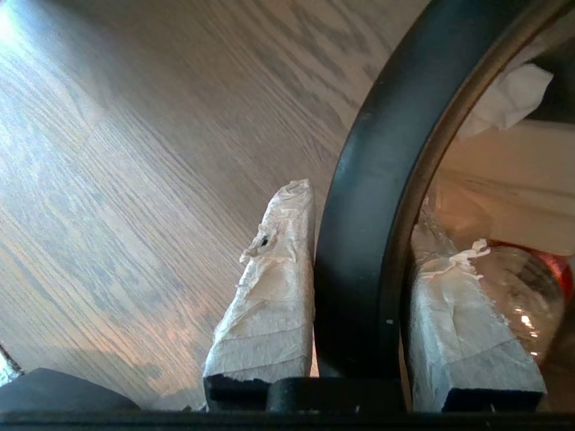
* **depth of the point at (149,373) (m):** 0.56
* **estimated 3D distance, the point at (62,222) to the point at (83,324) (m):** 0.15
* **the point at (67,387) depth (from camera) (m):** 0.53
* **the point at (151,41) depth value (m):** 0.49
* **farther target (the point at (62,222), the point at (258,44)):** point at (62,222)
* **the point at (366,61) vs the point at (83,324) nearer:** point at (366,61)
